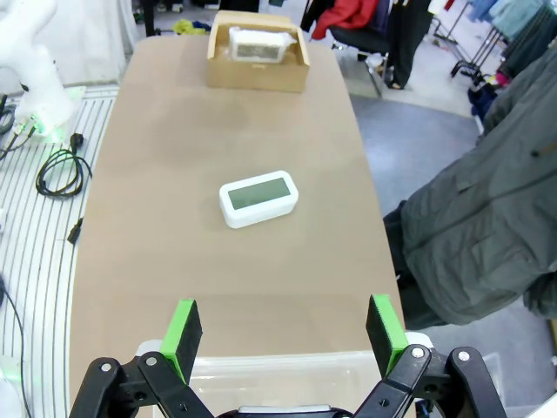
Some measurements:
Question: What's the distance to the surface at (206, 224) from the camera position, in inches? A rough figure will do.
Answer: About 22 inches.

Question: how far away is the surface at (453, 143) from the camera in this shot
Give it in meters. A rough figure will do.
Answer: About 2.18 meters.

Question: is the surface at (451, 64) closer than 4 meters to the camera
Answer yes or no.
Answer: Yes.

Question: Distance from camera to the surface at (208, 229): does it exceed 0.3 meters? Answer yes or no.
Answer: Yes.

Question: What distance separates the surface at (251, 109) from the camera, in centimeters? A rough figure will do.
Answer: About 72 centimeters.

